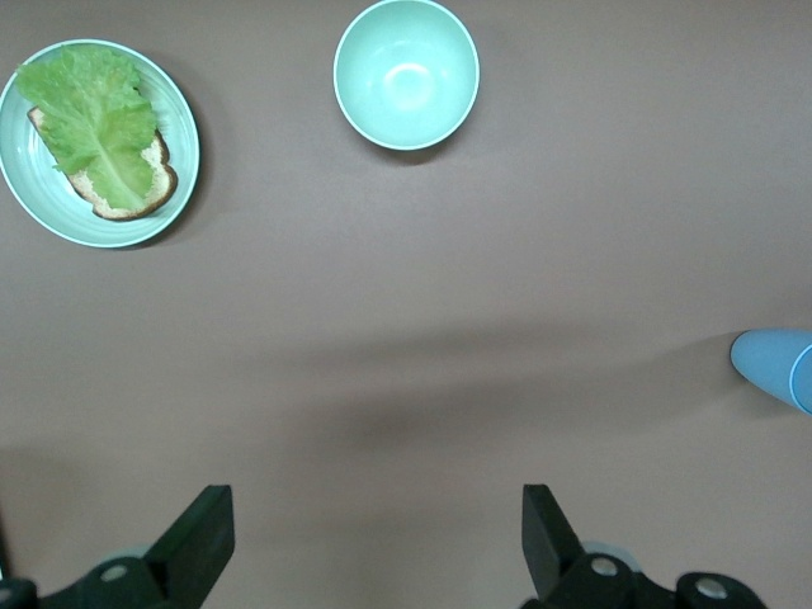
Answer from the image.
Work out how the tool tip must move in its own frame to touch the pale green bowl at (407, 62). 0.8 cm right, then 28.0 cm up, then 35.1 cm forward.
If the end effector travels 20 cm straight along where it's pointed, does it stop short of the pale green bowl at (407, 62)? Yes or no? Yes.
